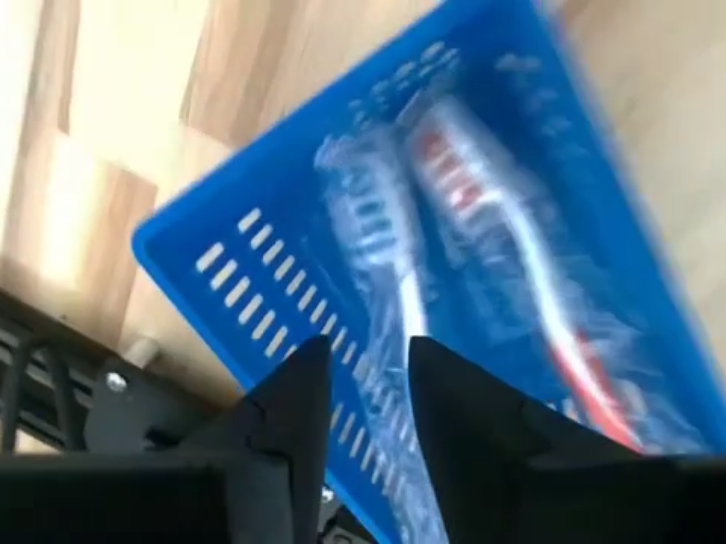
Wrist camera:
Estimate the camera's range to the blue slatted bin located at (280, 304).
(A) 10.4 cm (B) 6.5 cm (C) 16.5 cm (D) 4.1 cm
(C)
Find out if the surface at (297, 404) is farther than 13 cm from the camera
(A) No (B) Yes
(A)
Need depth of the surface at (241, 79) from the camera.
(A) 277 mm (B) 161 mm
(B)
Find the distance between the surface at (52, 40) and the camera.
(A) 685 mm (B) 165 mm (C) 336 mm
(B)
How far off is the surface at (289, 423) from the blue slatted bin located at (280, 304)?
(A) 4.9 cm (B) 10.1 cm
(B)
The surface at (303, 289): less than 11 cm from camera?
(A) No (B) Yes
(A)
